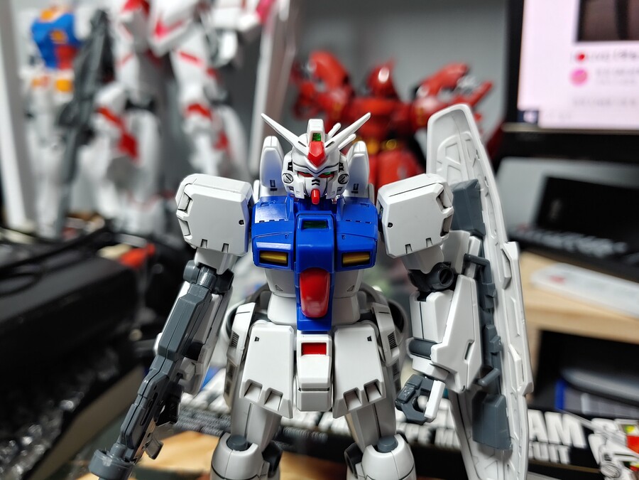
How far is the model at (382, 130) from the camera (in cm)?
49.5
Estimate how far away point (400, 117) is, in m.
0.43
